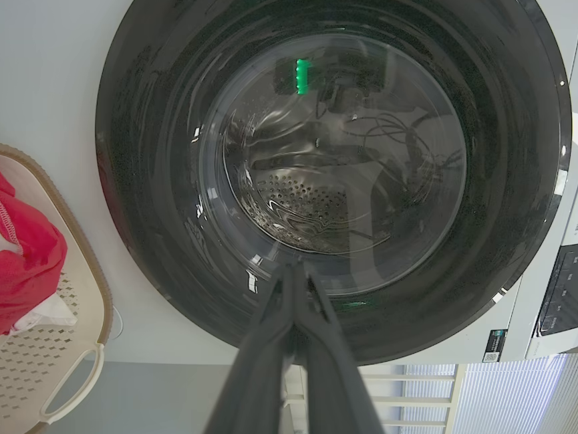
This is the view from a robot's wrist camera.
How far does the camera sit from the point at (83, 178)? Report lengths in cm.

about 39.1 centimeters

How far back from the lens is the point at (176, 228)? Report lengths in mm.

about 373 millimeters

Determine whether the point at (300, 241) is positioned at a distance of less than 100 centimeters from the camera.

yes

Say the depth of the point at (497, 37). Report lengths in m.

about 0.254 meters

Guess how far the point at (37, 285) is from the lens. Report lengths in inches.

about 12.9 inches

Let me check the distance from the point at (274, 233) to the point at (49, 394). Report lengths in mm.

about 318 millimeters

